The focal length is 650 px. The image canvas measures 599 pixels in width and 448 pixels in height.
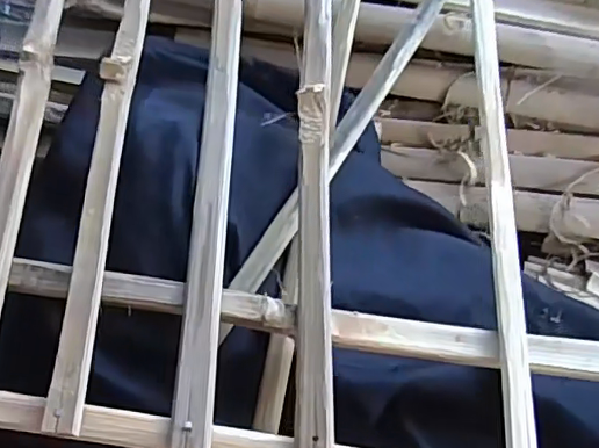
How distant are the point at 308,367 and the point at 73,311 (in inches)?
4.92

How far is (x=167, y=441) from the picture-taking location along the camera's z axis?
312mm

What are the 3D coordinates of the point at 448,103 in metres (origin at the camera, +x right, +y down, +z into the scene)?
(0.125, -0.102, 0.569)

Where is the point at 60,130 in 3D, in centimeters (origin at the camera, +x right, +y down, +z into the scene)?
(-16.9, -6.5, 44.8)

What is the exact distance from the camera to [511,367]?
0.337 meters

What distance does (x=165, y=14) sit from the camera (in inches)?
24.29

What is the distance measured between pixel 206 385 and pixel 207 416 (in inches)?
0.60

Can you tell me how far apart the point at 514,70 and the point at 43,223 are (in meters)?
0.400

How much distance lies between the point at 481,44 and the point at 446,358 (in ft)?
0.694

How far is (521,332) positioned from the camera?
344 mm

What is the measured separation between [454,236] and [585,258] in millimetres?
154

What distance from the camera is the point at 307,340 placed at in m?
0.335

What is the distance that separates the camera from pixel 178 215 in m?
0.375

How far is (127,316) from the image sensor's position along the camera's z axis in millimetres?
351

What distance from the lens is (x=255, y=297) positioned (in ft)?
1.154

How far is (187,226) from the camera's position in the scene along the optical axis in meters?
0.370

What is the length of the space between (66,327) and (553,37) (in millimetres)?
440

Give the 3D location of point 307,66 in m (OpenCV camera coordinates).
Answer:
(0.003, -0.101, 0.422)
